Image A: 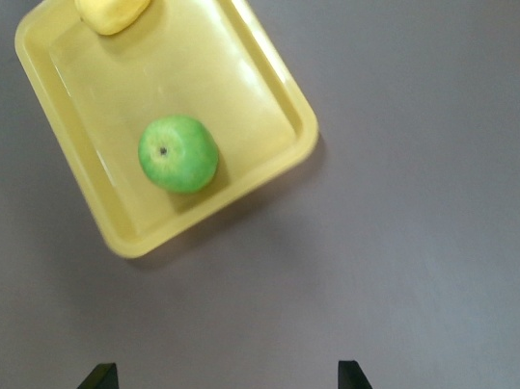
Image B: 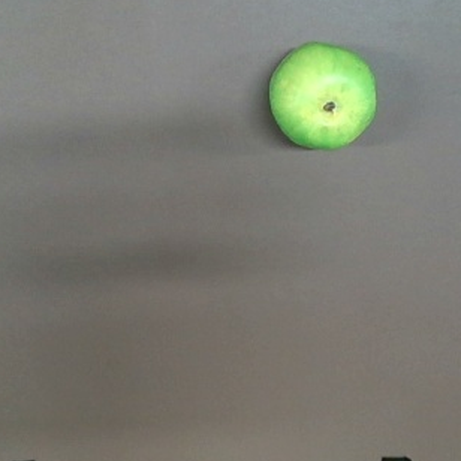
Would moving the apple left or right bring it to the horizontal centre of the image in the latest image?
left
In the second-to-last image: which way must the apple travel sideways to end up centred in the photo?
right
